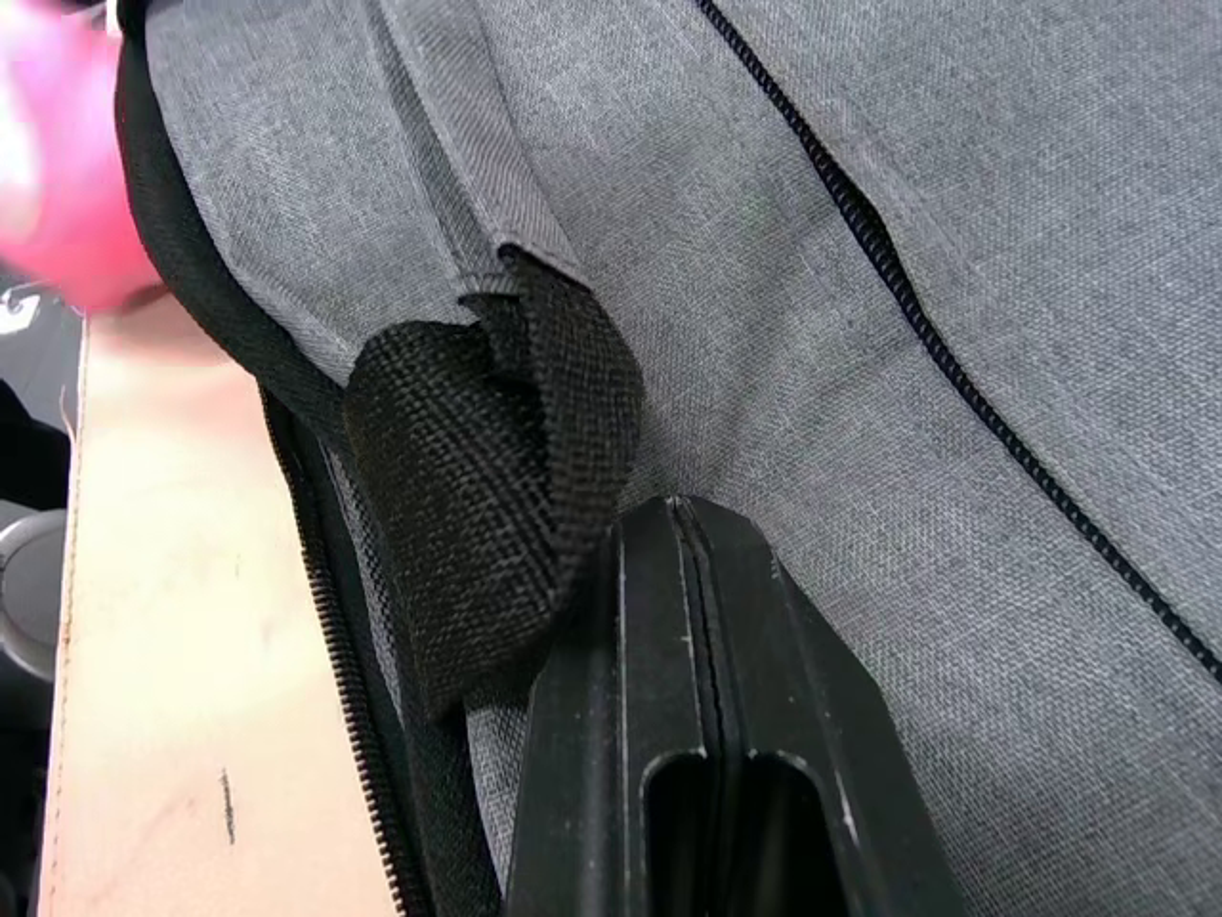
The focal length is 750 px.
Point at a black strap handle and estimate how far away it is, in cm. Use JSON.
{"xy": [501, 488], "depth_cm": 7.4}
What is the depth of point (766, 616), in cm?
6.8
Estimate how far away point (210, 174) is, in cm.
11.7
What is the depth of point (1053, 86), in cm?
9.7
